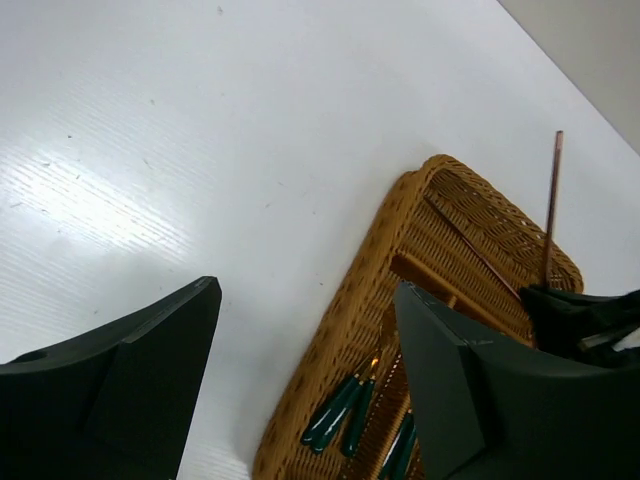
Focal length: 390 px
the spot at pixel column 106, row 84 depth estimate (cm): 33.6
the spot at pixel column 369, row 395 range from camera (cm): 41.1
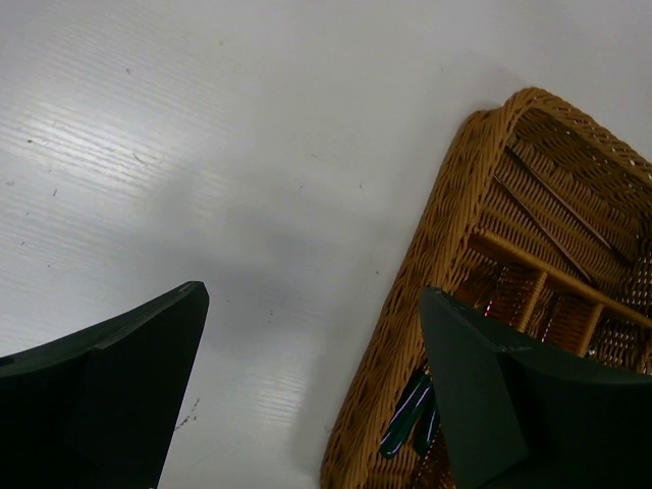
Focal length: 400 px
the spot at pixel column 51, row 131 depth estimate (cm): 24.8
the spot at pixel column 89, row 60 range from camera (cm): 25.0
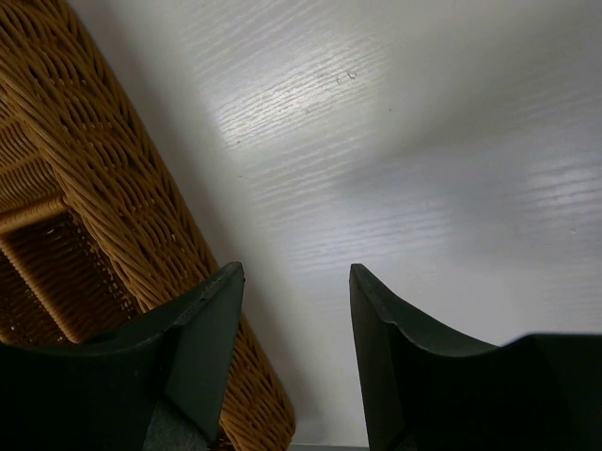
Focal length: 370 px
the spot at pixel column 194, row 63 depth estimate (cm): 19.3
the spot at pixel column 55, row 312 range from camera (cm): 24.6
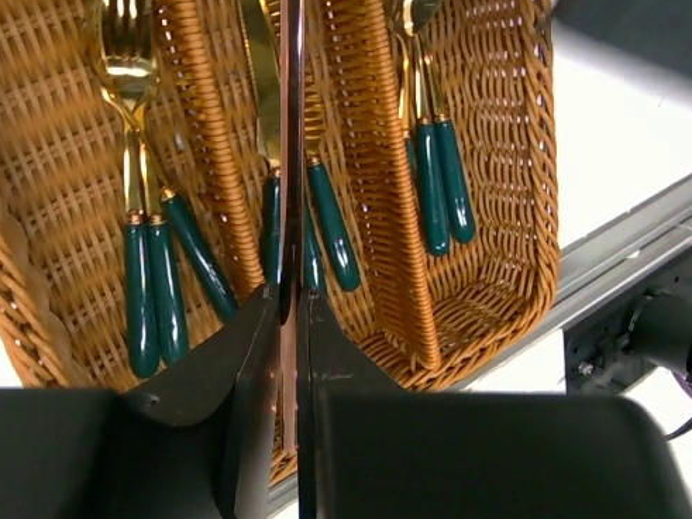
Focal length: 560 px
the spot at pixel column 167, row 206 depth estimate (cm): 26.0
the spot at pixel column 4, row 361 range from camera (cm): 25.8
